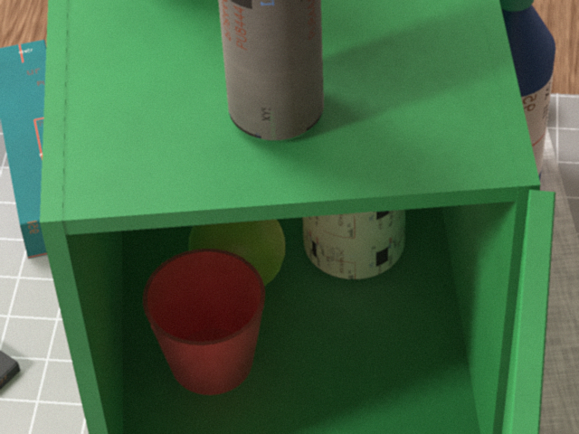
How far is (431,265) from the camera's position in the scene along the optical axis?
122.7cm

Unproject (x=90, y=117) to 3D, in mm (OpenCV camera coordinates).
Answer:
(-111, -56, 931)

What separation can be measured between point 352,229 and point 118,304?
0.570ft

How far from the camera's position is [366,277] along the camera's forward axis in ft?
3.980

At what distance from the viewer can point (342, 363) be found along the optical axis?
1172 millimetres

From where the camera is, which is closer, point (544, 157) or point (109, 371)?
point (109, 371)

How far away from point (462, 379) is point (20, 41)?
145.3 centimetres

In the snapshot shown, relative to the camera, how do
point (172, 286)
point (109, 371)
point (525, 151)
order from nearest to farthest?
point (525, 151) → point (109, 371) → point (172, 286)

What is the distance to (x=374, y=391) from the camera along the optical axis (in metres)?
1.156

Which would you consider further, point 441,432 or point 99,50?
point 441,432

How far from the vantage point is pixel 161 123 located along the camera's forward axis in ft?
3.038

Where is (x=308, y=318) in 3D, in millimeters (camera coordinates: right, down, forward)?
(14, 73, 1199)

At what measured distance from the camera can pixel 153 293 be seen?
3.720 ft

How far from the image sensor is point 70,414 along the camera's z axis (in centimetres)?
116.9

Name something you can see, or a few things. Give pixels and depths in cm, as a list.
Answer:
- cup [204, 313]: 118.2 cm

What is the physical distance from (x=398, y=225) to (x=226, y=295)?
134 millimetres

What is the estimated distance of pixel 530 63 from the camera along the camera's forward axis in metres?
1.171

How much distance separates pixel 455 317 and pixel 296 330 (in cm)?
11.5
